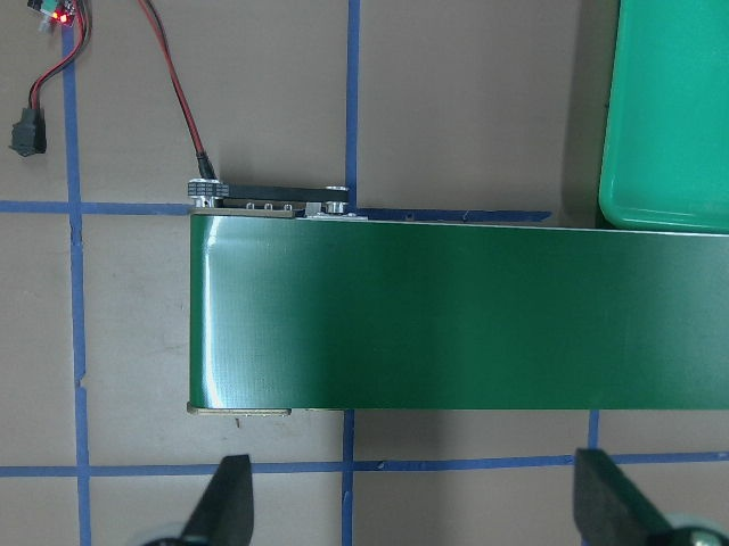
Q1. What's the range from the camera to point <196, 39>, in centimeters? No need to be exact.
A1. about 45 centimeters

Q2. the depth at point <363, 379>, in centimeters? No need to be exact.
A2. about 42 centimeters

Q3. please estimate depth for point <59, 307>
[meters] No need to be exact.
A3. about 0.47 meters

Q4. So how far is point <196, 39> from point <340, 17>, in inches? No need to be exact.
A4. about 5 inches

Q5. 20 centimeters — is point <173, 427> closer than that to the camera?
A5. no

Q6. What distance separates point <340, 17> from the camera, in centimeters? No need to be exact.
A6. about 46 centimeters

